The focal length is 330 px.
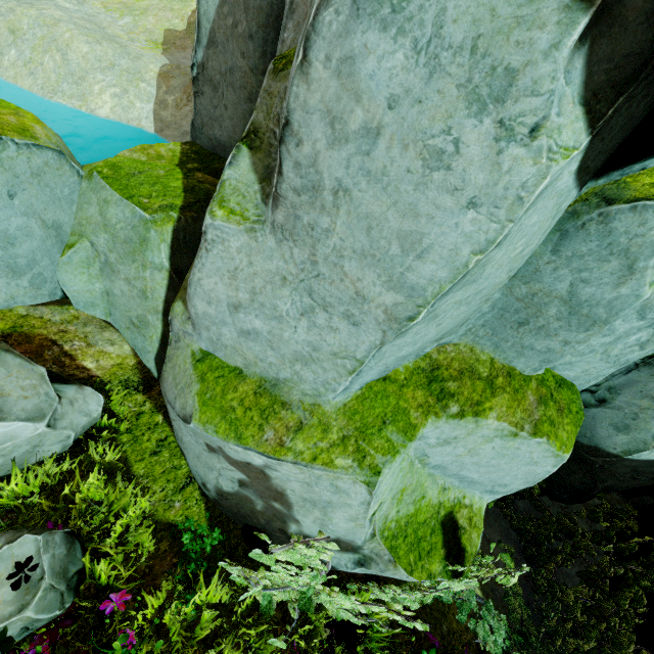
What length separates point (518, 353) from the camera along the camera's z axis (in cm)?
340

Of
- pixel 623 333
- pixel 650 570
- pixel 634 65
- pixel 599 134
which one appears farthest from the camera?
pixel 650 570

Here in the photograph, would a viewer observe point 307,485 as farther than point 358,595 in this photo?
No

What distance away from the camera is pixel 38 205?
14.2ft

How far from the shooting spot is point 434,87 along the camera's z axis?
1604 mm

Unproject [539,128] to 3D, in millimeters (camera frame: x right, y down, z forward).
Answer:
(1010, -947, 1558)

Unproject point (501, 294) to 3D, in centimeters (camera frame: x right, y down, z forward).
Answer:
(164, -30, 307)

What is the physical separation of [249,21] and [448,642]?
34.6ft

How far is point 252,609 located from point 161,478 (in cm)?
181

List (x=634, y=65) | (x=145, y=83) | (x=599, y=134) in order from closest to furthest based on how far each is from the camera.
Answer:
(x=634, y=65)
(x=599, y=134)
(x=145, y=83)

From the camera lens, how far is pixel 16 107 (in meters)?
4.51

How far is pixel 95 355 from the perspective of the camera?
467 centimetres

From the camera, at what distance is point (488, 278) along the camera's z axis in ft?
7.94

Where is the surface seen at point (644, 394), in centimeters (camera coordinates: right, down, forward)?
(356, 76, 367)

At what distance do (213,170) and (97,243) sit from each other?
13.3 feet

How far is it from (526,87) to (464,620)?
618 centimetres

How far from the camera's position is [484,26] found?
1.45 metres

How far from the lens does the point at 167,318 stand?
486 cm

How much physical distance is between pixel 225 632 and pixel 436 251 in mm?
4213

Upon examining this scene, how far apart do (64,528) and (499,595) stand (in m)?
5.93

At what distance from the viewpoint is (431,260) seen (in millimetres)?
2059

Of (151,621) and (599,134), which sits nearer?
(599,134)

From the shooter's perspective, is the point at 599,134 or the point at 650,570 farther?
the point at 650,570
